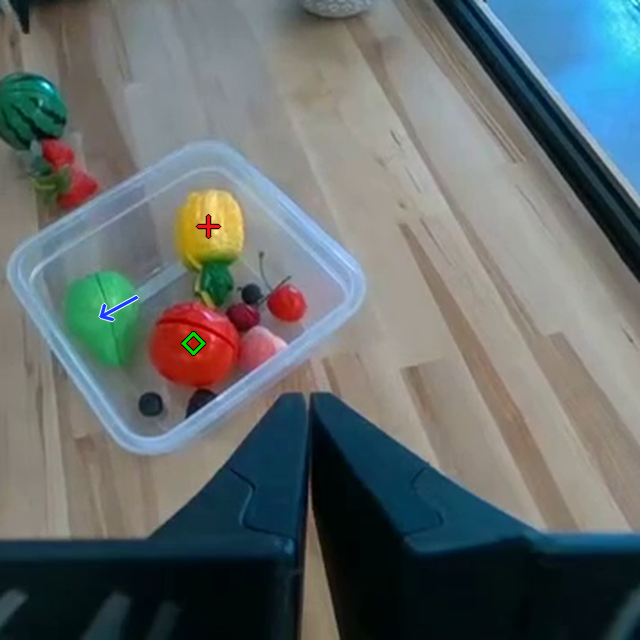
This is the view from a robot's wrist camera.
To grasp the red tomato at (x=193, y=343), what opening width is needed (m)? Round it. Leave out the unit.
0.05
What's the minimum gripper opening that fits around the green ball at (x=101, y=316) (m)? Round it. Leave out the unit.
0.05
